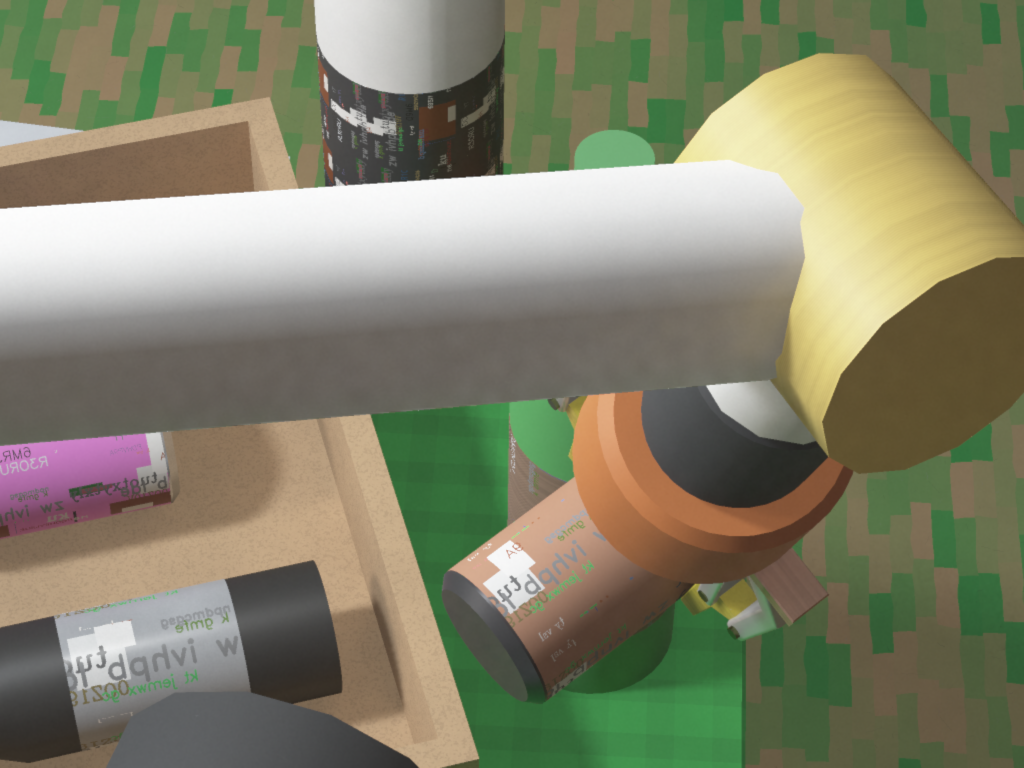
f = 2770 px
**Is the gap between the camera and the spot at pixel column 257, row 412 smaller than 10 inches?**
nope

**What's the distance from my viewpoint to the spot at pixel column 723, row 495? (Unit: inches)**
~30.1 inches

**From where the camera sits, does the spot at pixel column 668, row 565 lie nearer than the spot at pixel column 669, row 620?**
yep

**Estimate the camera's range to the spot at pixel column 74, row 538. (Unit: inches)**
~50.7 inches

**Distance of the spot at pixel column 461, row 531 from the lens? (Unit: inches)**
~51.1 inches

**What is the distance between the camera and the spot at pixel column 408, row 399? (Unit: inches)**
~24.3 inches

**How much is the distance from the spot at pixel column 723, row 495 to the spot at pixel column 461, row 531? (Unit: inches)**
~21.2 inches

